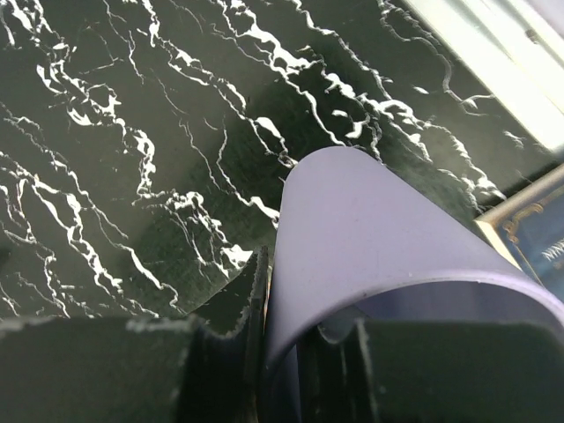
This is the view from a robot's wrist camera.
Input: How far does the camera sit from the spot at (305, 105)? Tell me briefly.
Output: Measured from the camera, the spot at (305, 105) is 30 centimeters away.
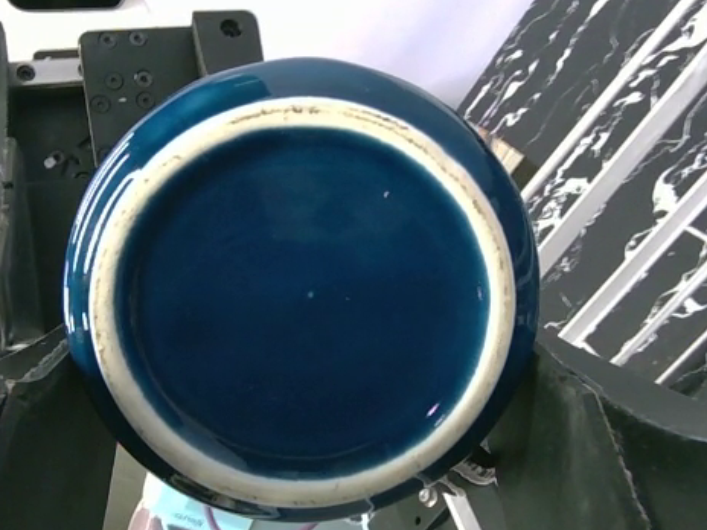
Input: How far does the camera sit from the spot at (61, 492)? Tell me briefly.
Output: Measured from the camera, the spot at (61, 492) is 10 centimeters away.
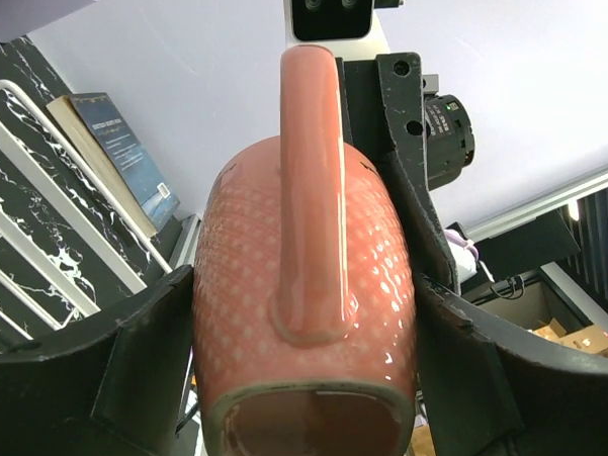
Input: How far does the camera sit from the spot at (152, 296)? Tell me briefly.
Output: Measured from the camera, the spot at (152, 296) is 11 centimeters away.
